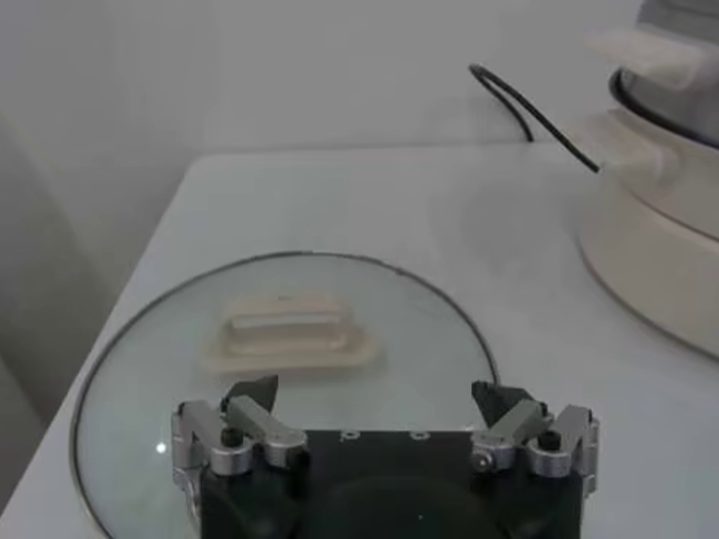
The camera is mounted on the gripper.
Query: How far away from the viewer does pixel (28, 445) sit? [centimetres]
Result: Pixel (28, 445) sits about 72 cm away.
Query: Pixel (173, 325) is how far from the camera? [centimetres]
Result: It's 37 cm away.
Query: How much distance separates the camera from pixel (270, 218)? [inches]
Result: 20 in or so.
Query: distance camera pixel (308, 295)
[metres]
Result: 0.31 m.
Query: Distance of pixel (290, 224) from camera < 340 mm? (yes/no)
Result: No
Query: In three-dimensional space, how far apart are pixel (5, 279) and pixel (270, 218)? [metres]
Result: That's roughly 0.50 m.
